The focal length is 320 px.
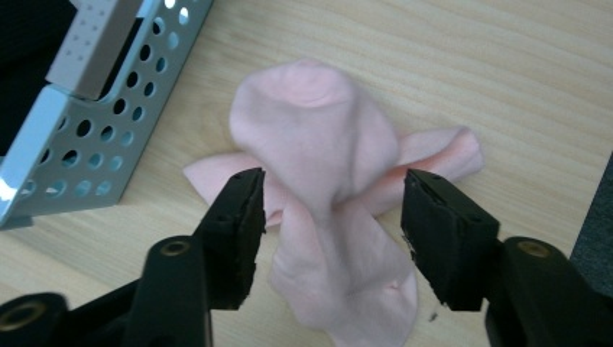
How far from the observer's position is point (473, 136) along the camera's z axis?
6.50 inches

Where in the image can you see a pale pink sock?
(328, 210)

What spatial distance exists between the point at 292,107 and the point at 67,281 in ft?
0.57

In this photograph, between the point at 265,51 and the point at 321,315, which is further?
the point at 265,51

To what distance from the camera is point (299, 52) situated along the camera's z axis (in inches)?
7.49

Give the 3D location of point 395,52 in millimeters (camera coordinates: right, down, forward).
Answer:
(53, -72, 186)

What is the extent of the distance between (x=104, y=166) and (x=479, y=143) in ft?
0.66

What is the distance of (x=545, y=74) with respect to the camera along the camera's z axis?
17.9 cm

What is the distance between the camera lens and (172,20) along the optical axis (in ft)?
0.54

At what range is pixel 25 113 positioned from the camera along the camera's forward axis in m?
0.17

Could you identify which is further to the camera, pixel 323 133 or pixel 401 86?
pixel 401 86

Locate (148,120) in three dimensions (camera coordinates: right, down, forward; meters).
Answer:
(-0.092, -0.031, 0.182)

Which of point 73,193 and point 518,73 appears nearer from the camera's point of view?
point 73,193

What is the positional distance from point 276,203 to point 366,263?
59mm

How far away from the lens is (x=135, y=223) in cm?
19.1

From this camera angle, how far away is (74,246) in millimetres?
193

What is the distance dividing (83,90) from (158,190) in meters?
0.09

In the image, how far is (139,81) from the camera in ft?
0.52
